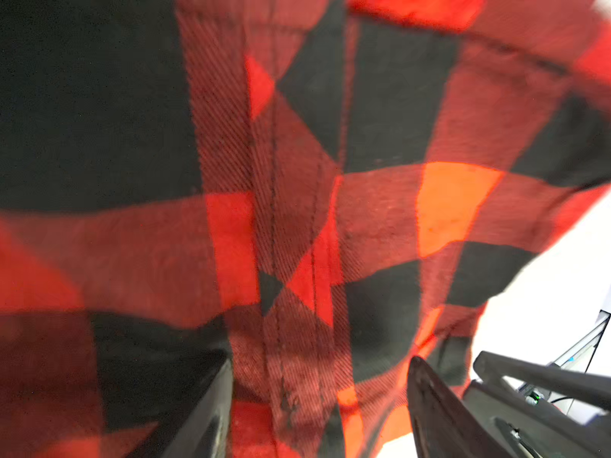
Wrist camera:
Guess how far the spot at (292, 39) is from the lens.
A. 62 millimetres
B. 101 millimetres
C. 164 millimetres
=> A.
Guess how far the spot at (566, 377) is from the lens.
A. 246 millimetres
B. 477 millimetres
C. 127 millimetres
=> C.
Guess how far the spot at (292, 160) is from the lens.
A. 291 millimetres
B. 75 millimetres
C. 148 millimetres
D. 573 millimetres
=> B.
